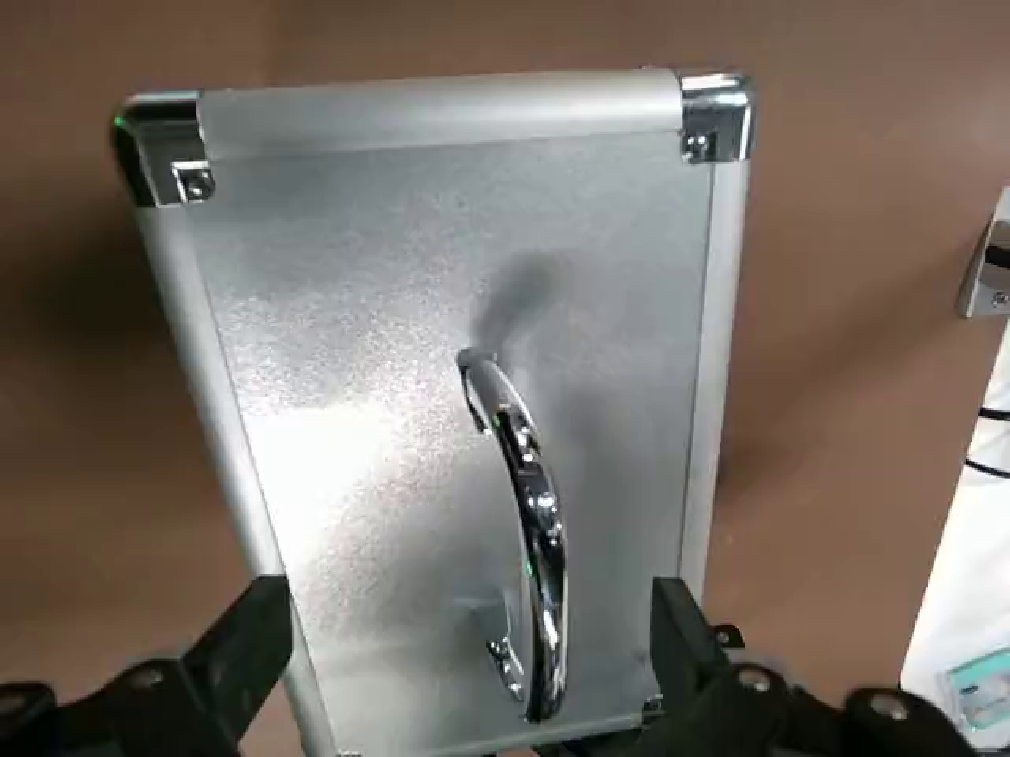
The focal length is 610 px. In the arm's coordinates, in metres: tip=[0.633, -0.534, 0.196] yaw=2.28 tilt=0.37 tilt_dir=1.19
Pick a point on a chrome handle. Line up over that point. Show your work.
Chrome handle: pixel (527, 521)
Where the gripper would land: (462, 506)
Gap right in the image ~ 0.013 m
Gap up in the image ~ 0.024 m (as if seen from straight overhead; perspective puts the point's pixel below the landing spot)
Image right, in the arm's axes = (cos(yaw), sin(yaw)) = (cos(2.28), sin(2.28)) = (-0.651, 0.759)
Image up, in the arm's axes = (-sin(yaw), cos(yaw)) = (-0.759, -0.651)
Move = gap right * image right + gap up * image up = 0.013 * (-0.651, 0.759) + 0.024 * (-0.759, -0.651) = (-0.027, -0.006) m
New position = tip + move = (0.633, -0.534) + (-0.027, -0.006) = (0.606, -0.540) m
Length of the move = sqrt((-0.027)**2 + (-0.006)**2) = 0.028 m
Lined up already (within 0.02 m)? 0.028 >= 0.02, so no
